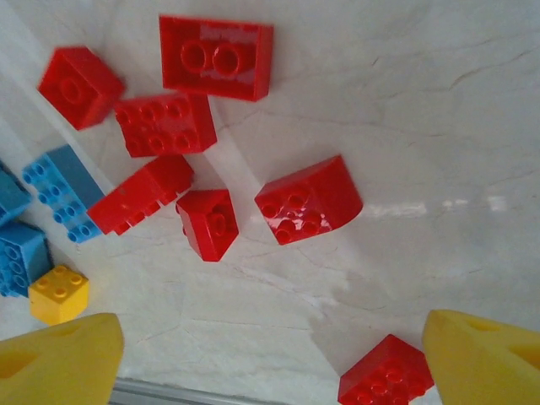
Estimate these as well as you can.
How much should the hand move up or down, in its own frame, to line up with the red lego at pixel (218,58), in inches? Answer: up: 2.6 inches
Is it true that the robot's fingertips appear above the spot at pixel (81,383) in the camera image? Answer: yes
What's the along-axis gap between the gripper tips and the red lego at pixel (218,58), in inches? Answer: 3.6 inches
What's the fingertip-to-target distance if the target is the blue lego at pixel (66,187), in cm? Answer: 18.9 centimeters
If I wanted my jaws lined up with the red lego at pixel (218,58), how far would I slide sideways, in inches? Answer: left: 0.9 inches
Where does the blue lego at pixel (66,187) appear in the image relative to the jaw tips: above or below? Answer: above
